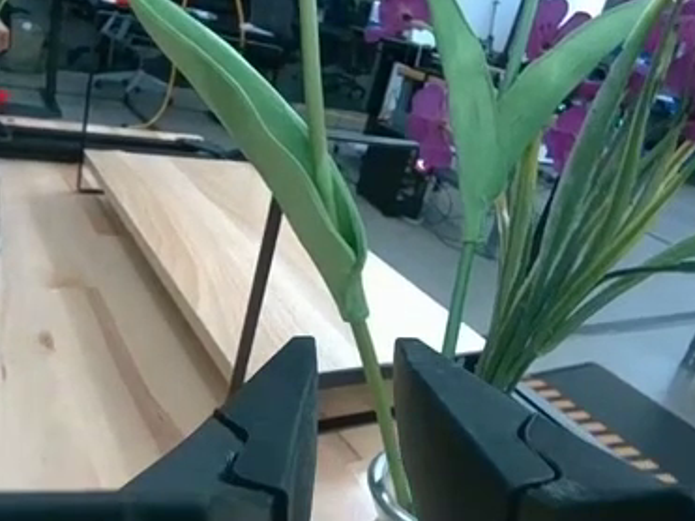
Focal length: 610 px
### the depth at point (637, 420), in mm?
~2162 mm

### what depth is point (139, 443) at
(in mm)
~318 mm

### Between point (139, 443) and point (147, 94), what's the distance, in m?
~4.894 m

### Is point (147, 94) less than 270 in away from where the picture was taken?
Yes

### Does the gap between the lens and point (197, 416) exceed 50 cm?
No

